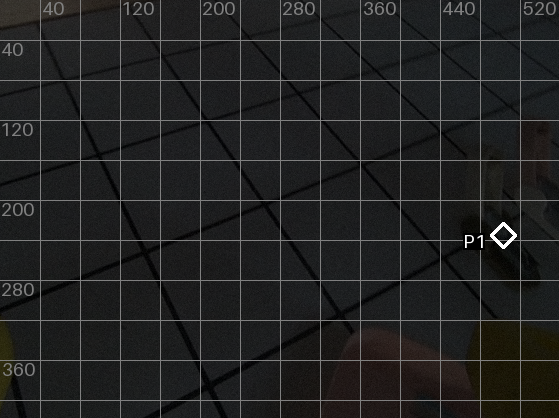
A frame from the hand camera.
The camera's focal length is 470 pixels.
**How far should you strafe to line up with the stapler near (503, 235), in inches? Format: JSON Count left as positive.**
{"left_in": -7.8}

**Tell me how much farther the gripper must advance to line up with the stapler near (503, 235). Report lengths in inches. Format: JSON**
{"estimate_in": 8.6}

